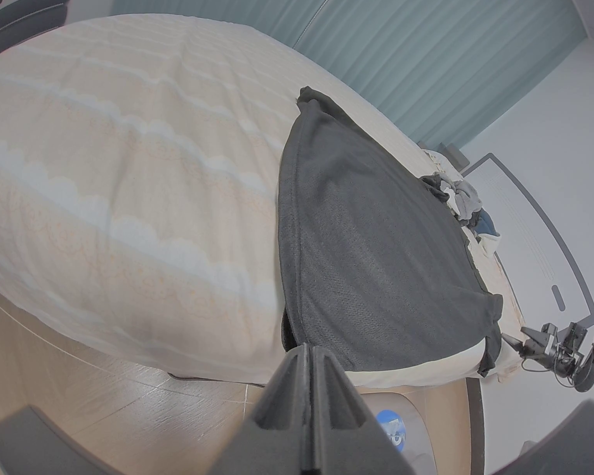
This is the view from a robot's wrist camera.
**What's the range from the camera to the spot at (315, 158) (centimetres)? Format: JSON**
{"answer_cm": 20.8}

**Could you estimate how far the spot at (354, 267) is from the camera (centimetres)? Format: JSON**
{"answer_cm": 15.1}

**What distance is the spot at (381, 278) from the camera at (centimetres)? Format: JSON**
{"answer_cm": 16.3}

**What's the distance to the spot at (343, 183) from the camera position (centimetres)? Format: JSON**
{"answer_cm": 21.3}

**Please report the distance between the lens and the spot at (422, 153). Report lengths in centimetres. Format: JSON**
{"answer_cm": 110.3}

